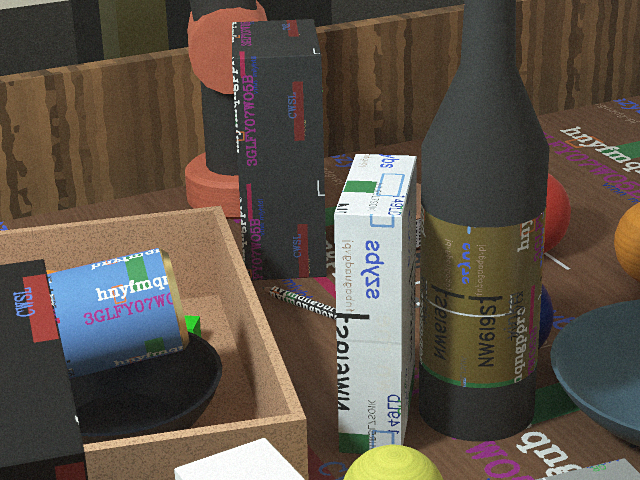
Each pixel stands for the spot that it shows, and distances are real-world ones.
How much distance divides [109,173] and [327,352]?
15.83 inches

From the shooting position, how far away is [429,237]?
77.5 centimetres

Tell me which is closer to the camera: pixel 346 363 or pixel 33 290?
pixel 33 290

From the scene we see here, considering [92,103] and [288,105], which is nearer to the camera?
[288,105]

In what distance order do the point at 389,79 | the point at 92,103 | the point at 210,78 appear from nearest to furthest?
the point at 210,78 → the point at 92,103 → the point at 389,79

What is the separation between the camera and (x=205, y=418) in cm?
84.0

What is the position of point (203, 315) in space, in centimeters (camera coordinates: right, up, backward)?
(-8.8, -5.7, -96.6)

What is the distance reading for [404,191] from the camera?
2.493ft

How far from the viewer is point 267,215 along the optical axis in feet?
3.27

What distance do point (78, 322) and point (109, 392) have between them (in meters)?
0.11

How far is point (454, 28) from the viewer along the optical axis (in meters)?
1.34

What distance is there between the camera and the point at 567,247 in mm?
1063

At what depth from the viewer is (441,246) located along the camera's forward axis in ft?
2.52

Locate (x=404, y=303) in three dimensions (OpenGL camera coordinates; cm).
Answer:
(5.1, -3.8, -77.3)

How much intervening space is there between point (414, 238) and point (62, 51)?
12.993 feet

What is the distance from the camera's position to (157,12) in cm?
208.8

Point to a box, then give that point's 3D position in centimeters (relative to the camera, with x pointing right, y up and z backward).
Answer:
(280, 148), at (-3.0, 7.0, -97.5)

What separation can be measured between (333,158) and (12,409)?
80.8 cm
